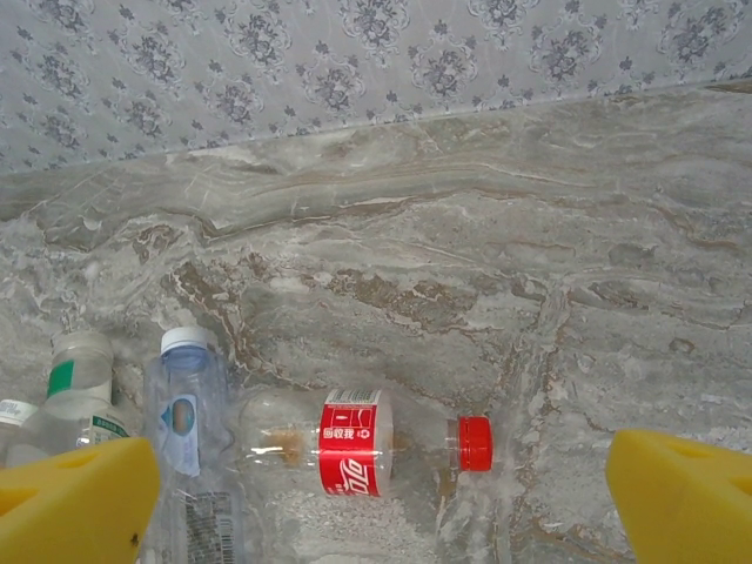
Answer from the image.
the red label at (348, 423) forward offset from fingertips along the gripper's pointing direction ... 12.6 centimeters
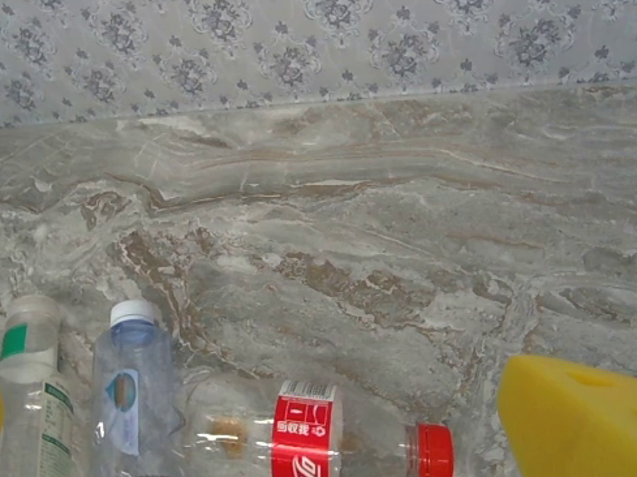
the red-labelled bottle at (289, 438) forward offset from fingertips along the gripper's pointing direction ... 11.9 centimeters
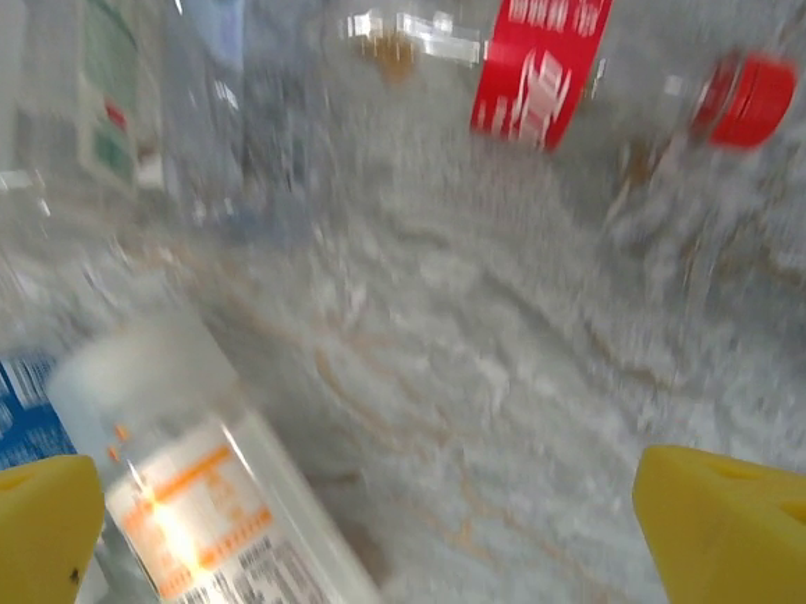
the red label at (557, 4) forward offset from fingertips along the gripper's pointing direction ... 10.8 centimeters
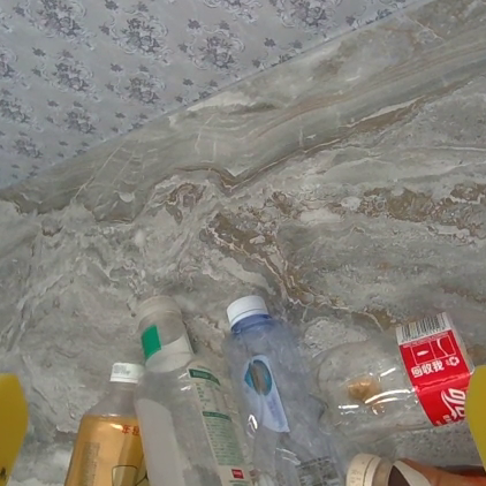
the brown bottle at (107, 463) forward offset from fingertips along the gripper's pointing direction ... 16.0 centimeters
